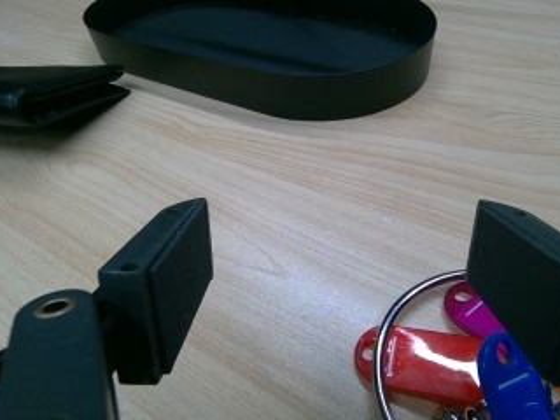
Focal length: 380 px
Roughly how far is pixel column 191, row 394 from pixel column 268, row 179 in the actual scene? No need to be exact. 11 cm
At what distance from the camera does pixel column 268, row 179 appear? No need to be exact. 20 cm
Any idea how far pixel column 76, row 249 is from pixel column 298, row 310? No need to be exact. 11 cm
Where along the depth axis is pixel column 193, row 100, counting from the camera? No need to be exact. 27 cm
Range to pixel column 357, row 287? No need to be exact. 15 cm
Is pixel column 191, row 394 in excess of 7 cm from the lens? yes
